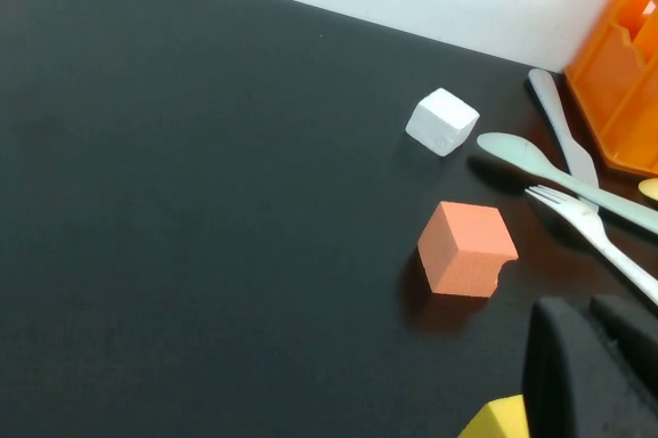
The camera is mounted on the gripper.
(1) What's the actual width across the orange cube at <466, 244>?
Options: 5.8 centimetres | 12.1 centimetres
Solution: 5.8 centimetres
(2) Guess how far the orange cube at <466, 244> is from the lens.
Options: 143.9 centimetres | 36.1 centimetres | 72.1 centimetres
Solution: 36.1 centimetres
